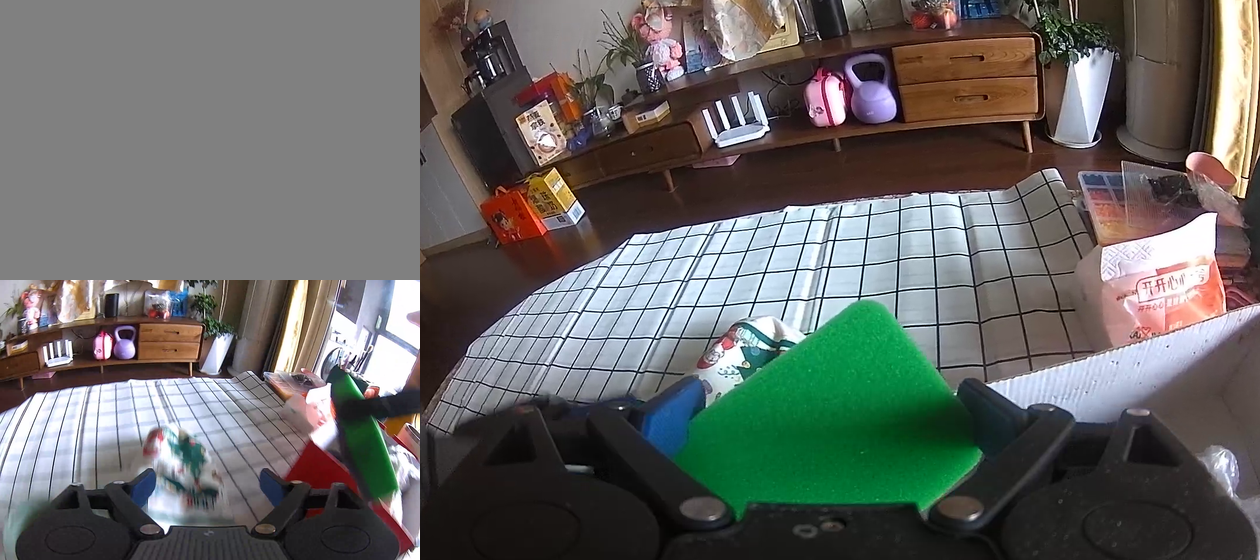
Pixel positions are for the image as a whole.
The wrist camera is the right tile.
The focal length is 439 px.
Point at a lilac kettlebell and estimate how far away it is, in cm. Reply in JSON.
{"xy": [872, 90], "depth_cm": 142.8}
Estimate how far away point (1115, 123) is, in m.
1.413
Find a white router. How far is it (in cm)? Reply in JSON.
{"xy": [742, 136], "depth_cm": 170.5}
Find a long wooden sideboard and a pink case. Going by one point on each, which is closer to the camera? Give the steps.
Long wooden sideboard: pixel (965, 76), depth ≈ 130.5 cm
Pink case: pixel (825, 95), depth ≈ 147.0 cm
Compare the depths: 130.5 < 147.0
Closer: long wooden sideboard
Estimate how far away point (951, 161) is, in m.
1.506
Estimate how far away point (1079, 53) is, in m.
1.128
